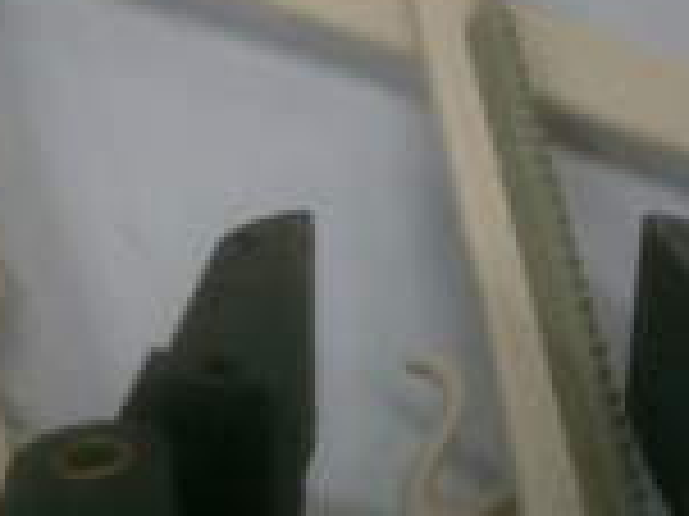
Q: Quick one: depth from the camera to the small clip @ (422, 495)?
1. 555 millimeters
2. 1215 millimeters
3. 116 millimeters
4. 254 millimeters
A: 3
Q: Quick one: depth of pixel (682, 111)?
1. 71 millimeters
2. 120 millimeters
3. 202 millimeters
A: 2
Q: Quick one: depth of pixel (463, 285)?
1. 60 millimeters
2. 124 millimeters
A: 2
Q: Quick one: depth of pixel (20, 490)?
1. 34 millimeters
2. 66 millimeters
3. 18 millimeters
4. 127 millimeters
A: 2
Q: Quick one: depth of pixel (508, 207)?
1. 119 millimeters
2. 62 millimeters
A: 1
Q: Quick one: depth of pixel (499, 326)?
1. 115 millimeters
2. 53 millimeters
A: 1
